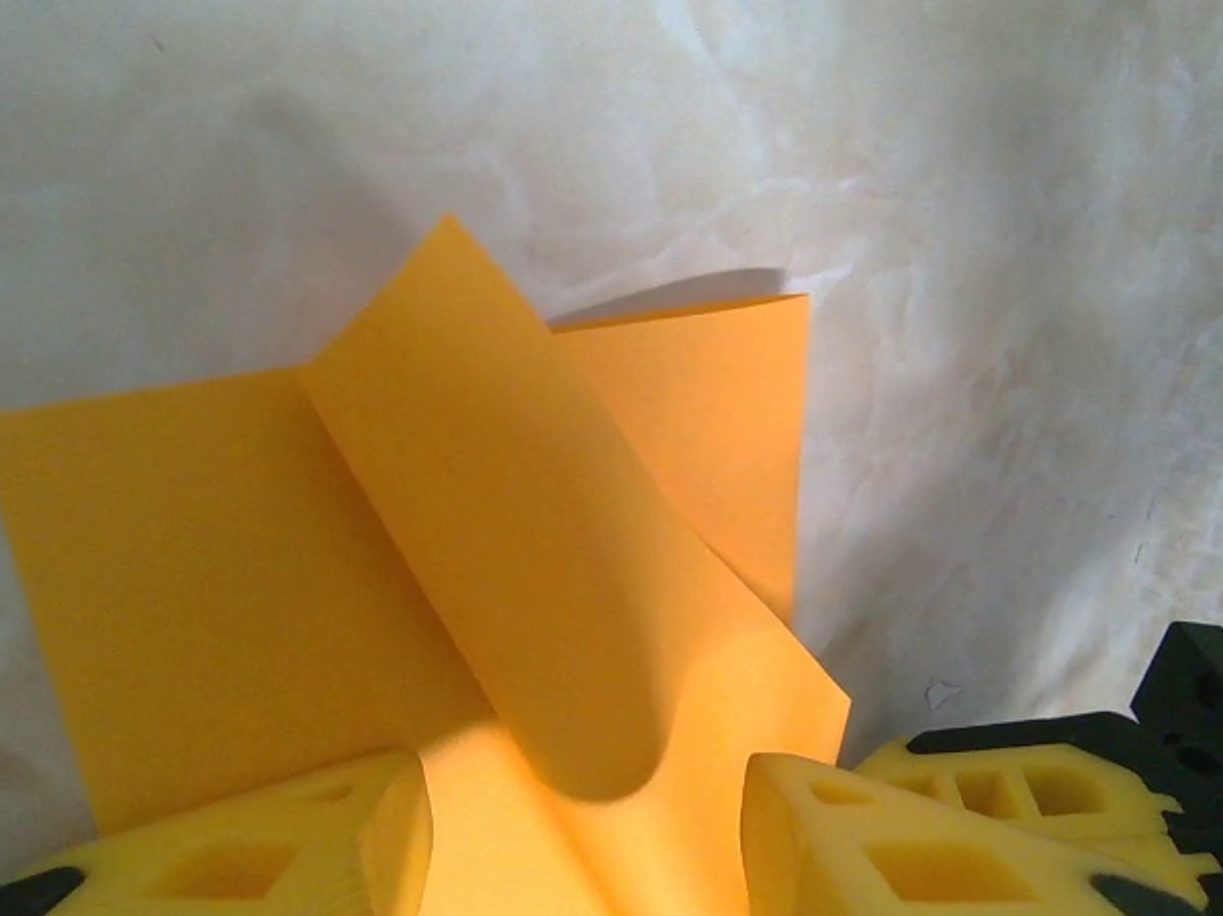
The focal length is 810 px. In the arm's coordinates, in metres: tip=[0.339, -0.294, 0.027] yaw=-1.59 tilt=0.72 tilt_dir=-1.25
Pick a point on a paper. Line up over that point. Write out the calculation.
Paper: pixel (219, 596)
Where the gripper would land: (537, 760)
Gap right in the picture ≈ -0.035 m
Gap up in the picture ≈ 0.028 m
Picture right, in the arm's axes = (cos(yaw), sin(yaw)) = (cos(-1.59), sin(-1.59)) = (-0.019, -1.000)
Picture up, in the arm's axes = (-sin(yaw), cos(yaw)) = (1.000, -0.019)
Move = gap right · picture right + gap up · picture up = -0.035 · (-0.019, -1.000) + 0.028 · (1.000, -0.019) = (0.029, 0.034) m
New position = tip + move = (0.339, -0.294) + (0.029, 0.034) = (0.368, -0.260) m
Distance to move = √(0.029² + 0.034²) = 0.045 m
Lined up already (within 0.02 m)? 0.045 ≥ 0.02, so no
